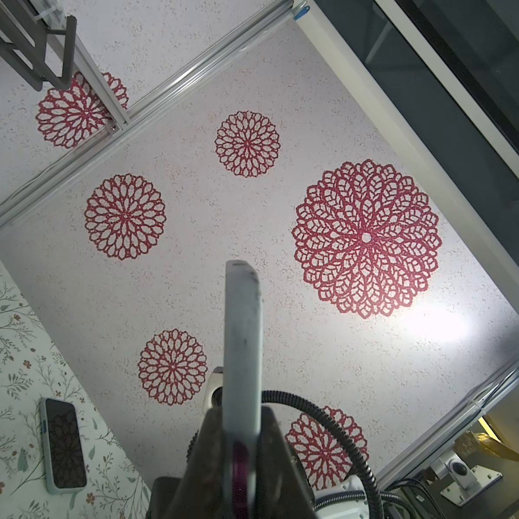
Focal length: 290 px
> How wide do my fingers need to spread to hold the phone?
about 6.4 cm
